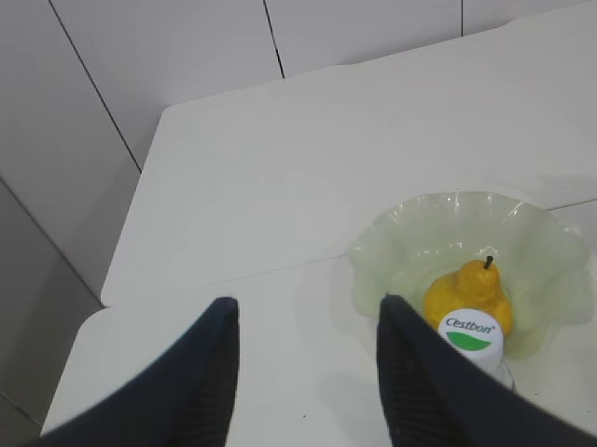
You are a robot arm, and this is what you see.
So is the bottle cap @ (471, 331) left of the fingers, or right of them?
Confirmed: right.
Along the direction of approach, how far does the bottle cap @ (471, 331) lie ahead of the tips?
4.0 inches.
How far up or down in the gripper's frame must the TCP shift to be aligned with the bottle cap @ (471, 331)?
Move the gripper 2.9 inches down.
